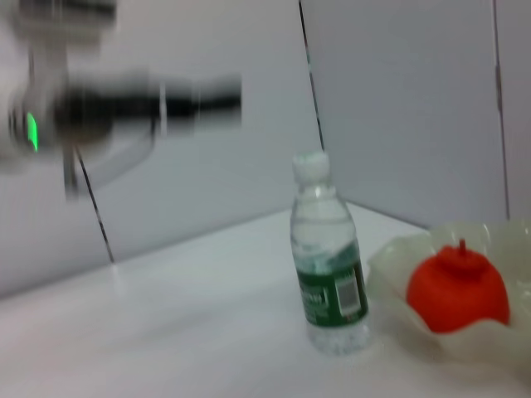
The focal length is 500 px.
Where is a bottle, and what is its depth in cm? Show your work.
Location: (325, 250)
Opposite edges: (309, 154), (342, 354)
Size in the image = sqrt((342 - 309)^2 + (354 - 154)^2) = 203 px
Actual size: about 18.1 cm
Depth = focal length * actual size / size in the image = 500 * 18.1 / 203 = 44.6 cm
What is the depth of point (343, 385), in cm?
41.2
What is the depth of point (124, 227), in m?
0.81
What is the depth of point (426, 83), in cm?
60.3
